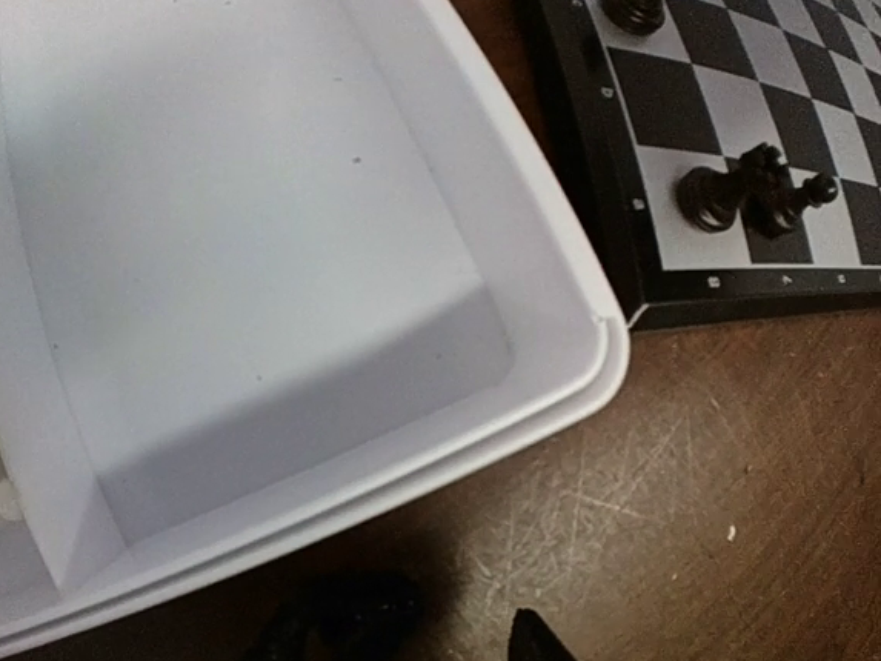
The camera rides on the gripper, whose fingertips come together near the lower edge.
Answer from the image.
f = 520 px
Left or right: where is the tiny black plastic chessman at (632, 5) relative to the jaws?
right
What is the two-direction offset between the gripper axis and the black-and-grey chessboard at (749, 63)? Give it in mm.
right: 113 millimetres, then up: 127 millimetres
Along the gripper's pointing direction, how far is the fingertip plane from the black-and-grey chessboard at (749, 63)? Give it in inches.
approximately 3.7 inches
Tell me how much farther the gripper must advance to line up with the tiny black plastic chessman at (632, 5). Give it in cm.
approximately 7.9 centimetres
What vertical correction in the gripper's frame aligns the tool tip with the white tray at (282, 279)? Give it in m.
up: 0.059 metres
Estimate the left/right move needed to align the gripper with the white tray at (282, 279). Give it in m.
left: 0.028 metres
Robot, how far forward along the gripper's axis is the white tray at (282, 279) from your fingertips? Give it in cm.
approximately 4.5 centimetres
